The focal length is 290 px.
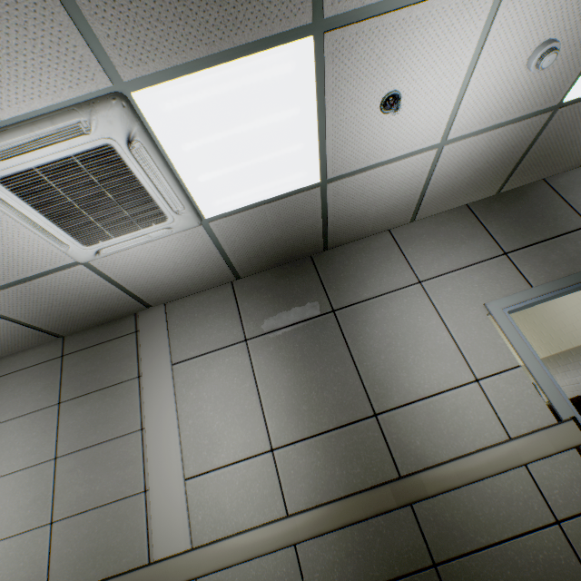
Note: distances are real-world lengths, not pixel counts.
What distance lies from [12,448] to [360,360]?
336 centimetres

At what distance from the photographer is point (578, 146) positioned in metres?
2.90

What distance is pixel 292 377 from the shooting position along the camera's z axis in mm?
2680

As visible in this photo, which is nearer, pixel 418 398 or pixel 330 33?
pixel 330 33

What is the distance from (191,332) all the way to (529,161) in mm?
3804

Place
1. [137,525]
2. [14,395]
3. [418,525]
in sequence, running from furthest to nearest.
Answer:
[14,395] > [137,525] > [418,525]

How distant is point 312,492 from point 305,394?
2.40ft

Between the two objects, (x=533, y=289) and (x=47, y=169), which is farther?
(x=533, y=289)

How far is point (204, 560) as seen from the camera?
2.15 meters

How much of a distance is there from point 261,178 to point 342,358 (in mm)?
1704

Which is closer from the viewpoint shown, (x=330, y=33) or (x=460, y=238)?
(x=330, y=33)

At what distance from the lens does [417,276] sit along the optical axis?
2.95 meters

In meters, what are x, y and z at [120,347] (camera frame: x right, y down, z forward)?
(-1.77, 0.59, 3.03)

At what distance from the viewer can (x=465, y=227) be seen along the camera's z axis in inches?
123

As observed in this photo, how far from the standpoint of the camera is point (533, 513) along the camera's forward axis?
81.4 inches

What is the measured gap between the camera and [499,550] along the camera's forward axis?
2006mm

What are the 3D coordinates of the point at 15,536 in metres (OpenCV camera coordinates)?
(-2.28, 2.04, 2.41)

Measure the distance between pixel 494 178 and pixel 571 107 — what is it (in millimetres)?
710

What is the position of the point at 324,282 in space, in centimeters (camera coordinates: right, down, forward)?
(36, -8, 305)

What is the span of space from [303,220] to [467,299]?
68.7 inches

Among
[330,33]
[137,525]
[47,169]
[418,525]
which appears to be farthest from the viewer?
[137,525]

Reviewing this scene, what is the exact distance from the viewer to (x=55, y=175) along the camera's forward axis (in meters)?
1.60

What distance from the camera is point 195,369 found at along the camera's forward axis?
2830mm
